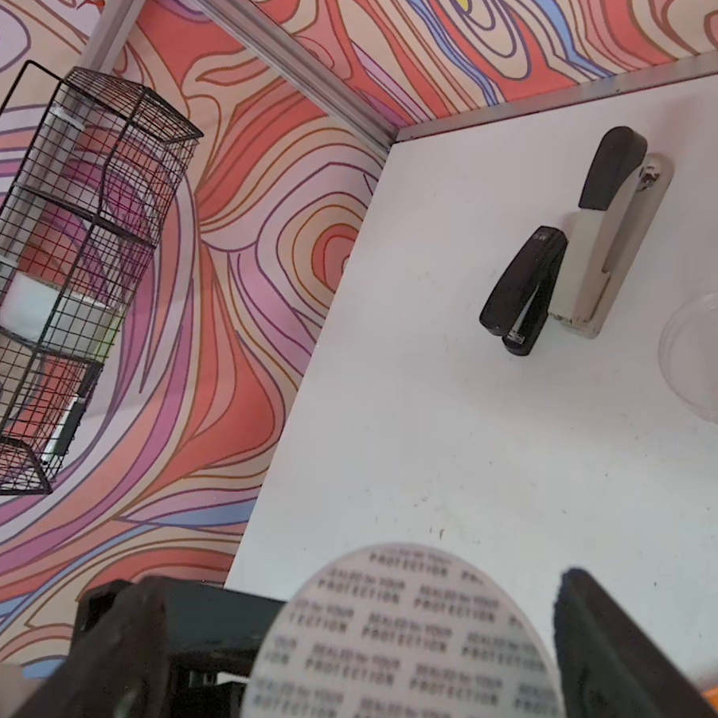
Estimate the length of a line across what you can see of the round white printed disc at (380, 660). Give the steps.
True size ≈ 4.7 cm
Endpoints: (256, 660), (550, 660)
Apparent size = 550 − 256 = 294 px
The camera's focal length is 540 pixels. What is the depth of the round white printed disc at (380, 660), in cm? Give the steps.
Depth = focal length × true size / apparent size = 540 × 4.7 / 294 = 8.6 cm
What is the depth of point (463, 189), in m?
0.632
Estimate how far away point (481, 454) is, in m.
0.469
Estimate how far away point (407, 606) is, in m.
0.089
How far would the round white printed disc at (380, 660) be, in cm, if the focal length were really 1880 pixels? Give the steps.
Depth = focal length × true size / apparent size = 1880 × 4.7 / 294 = 30.1 cm
